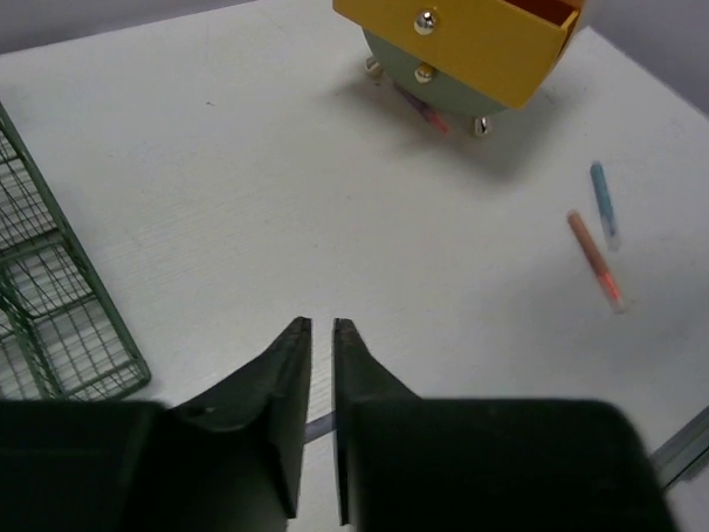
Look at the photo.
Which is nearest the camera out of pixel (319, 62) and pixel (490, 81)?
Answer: Pixel (490, 81)
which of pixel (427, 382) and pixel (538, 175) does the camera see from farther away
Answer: Pixel (538, 175)
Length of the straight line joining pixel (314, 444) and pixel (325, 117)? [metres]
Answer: 0.359 m
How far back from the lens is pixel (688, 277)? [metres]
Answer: 0.485 m
